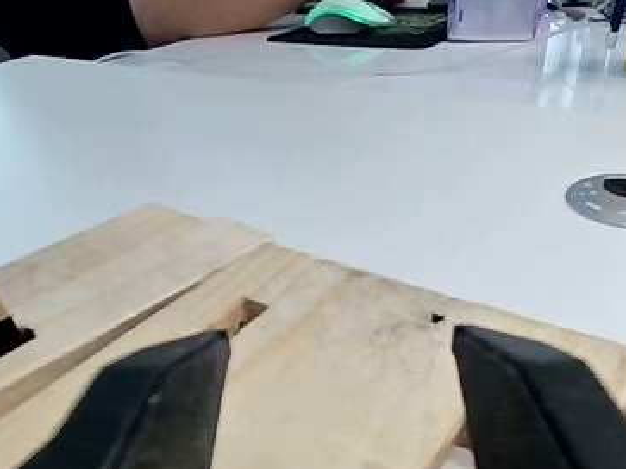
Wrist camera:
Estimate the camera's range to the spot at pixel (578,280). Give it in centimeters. That's 20.5 cm.
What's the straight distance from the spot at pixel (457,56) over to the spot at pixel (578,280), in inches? roughly 17.5 in
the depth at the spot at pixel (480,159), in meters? Somewhere near 0.326 m.
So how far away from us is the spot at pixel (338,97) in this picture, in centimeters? The depth is 47.9 cm.
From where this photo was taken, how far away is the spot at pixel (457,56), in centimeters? 59.8 cm from the camera.
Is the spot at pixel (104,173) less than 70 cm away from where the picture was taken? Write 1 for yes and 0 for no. 1
